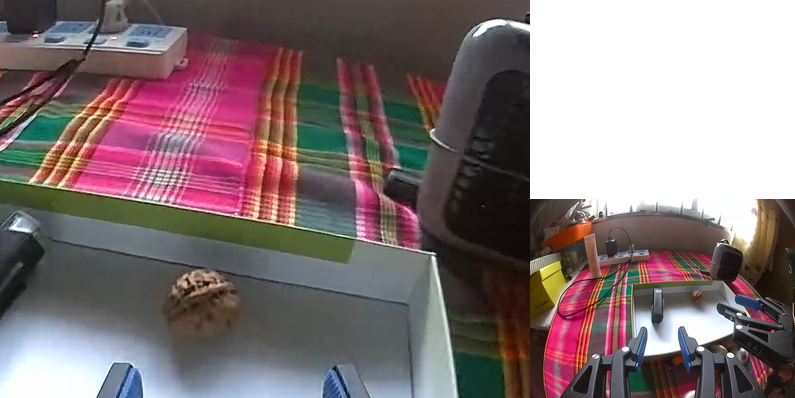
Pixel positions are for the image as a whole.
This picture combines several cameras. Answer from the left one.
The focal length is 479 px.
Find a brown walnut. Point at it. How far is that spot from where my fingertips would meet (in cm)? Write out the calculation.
Where the fingertips would meet: at (231, 387), depth ≈ 12.9 cm
Brown walnut: at (202, 304), depth ≈ 18.9 cm
Forward = object depth - fingertip depth = 18.9 - 12.9 = 6.0 cm
Right of the fingertips ≈ -1.1 cm
Down from the fingertips ≈ -1.7 cm
Distance = √(forward² + right² + down²) = √(6.0² + (-1.1)² + (-1.7)²) = 6.3 cm
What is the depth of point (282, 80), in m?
0.401
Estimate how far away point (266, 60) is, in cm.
43.1
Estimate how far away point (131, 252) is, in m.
0.228
